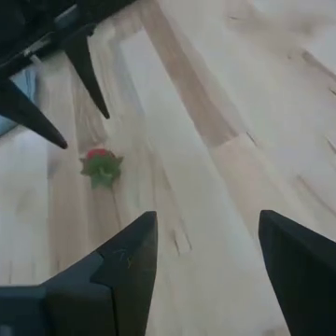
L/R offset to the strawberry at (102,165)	0.083 m to the left
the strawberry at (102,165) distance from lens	0.285 m
